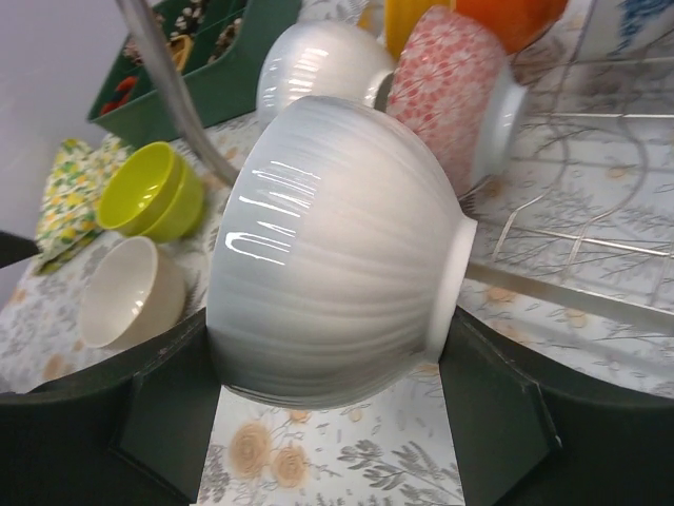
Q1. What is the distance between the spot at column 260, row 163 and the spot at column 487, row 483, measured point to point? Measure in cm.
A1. ~9.9 centimeters

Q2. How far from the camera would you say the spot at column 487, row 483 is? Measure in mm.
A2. About 97 millimeters.

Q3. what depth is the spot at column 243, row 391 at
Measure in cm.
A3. Roughly 12.8 centimeters.

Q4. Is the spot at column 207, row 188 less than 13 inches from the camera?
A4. no

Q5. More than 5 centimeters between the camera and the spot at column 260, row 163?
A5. yes

